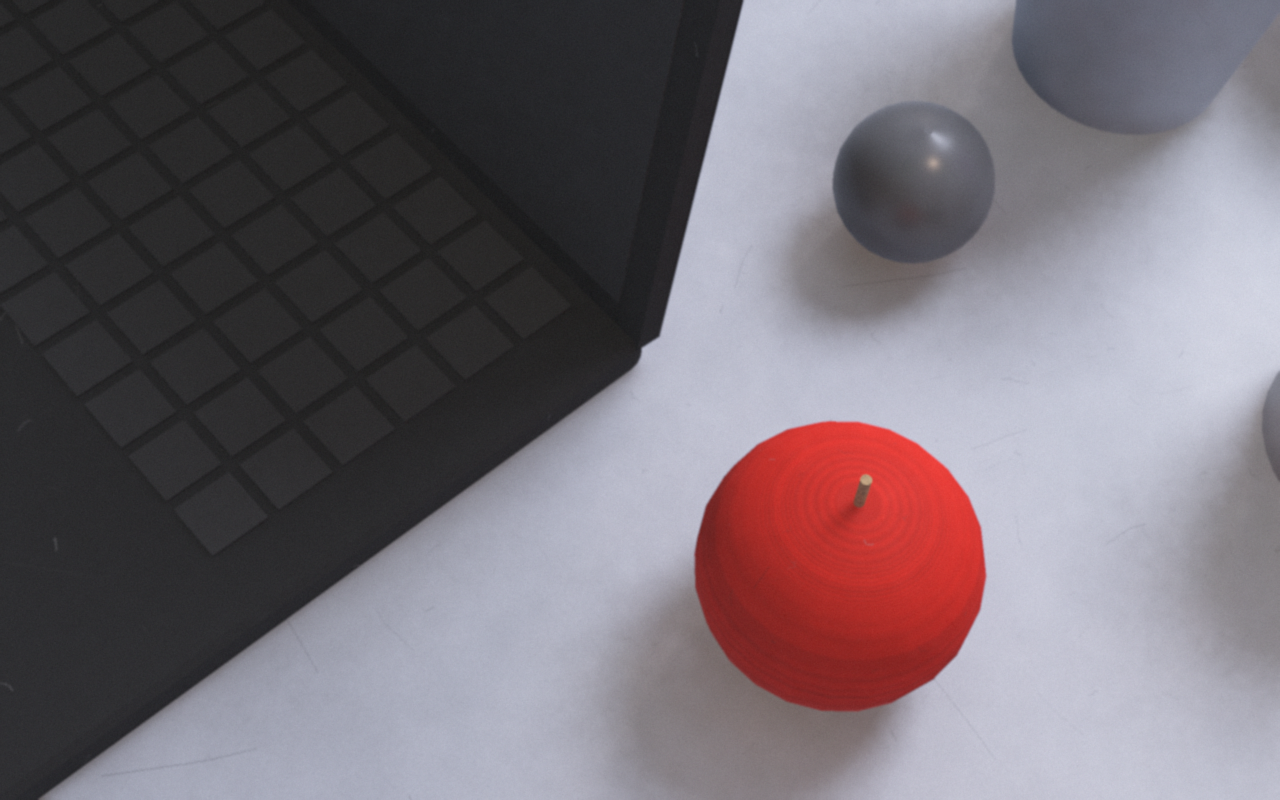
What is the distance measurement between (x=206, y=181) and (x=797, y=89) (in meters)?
0.17

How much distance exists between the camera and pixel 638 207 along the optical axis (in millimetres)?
454

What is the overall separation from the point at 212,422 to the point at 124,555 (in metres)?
0.04

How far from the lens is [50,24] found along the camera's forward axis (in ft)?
1.74

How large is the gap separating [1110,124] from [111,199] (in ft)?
0.91

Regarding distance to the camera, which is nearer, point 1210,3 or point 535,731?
point 535,731

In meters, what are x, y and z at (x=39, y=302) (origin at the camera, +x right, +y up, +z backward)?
(-0.152, 0.025, -0.483)

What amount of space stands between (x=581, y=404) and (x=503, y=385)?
22mm

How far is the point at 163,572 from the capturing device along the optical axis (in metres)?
0.45

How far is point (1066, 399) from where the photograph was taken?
0.50 meters

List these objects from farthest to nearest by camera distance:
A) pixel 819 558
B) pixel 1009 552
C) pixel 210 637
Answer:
pixel 1009 552 > pixel 210 637 > pixel 819 558

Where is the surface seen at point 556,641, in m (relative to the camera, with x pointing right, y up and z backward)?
(-0.020, -0.058, -0.457)

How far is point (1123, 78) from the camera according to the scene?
52.2 centimetres

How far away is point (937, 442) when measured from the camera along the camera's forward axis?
0.49m

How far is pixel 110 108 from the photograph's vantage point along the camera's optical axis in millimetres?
517

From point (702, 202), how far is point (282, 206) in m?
0.11

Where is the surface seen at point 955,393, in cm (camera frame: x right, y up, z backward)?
(8.2, 0.2, -49.9)

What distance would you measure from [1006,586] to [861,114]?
0.493 ft

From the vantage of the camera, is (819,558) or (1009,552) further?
(1009,552)

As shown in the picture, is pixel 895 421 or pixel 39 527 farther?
pixel 895 421

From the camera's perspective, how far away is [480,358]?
1.579ft

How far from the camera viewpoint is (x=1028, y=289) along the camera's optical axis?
51.7cm

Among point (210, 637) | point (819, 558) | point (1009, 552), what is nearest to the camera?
point (819, 558)
